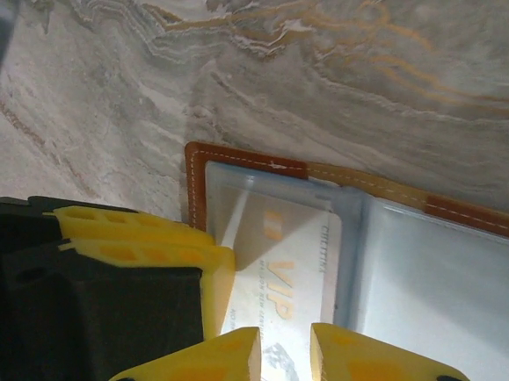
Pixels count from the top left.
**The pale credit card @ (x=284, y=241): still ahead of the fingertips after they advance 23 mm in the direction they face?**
Yes.

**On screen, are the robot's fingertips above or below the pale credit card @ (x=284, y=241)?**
Below.

